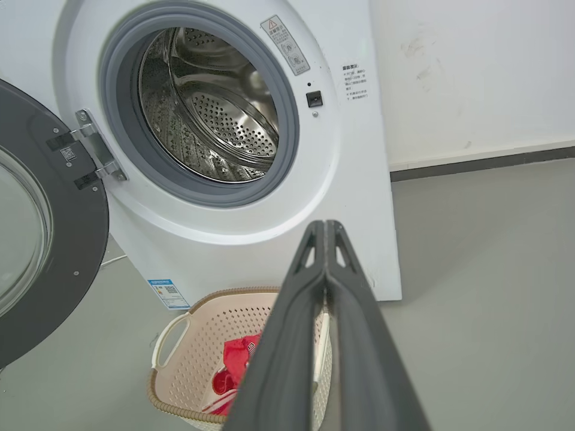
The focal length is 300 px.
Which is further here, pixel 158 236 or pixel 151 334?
pixel 151 334

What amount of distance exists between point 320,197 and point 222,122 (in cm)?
52.2

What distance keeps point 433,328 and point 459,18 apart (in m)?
0.854

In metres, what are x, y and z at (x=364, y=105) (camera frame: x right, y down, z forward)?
(0.111, -0.160, 0.417)

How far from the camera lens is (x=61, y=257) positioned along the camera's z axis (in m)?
0.537

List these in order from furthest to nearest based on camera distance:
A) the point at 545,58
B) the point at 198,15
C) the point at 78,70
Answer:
the point at 545,58, the point at 78,70, the point at 198,15

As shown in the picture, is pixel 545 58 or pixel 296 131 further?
pixel 545 58

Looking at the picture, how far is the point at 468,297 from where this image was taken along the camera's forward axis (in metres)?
0.623

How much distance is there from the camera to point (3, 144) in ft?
1.514

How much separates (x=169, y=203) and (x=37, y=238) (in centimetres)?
21.4

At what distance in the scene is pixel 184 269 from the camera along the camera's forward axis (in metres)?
0.713

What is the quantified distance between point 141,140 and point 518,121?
3.586 ft

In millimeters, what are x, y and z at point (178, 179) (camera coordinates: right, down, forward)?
(-219, -72, 621)

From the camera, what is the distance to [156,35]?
0.471 m

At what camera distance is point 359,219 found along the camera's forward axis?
1.750 ft

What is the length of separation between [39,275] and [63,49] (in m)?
0.367

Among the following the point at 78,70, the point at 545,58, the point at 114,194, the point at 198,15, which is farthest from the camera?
the point at 545,58

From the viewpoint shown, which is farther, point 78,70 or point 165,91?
point 165,91

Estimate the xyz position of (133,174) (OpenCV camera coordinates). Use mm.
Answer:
(-301, -81, 609)

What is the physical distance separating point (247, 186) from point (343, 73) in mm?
294

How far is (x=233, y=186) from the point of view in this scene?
63.1 cm

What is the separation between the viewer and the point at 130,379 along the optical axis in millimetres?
719

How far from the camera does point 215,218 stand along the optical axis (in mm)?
627
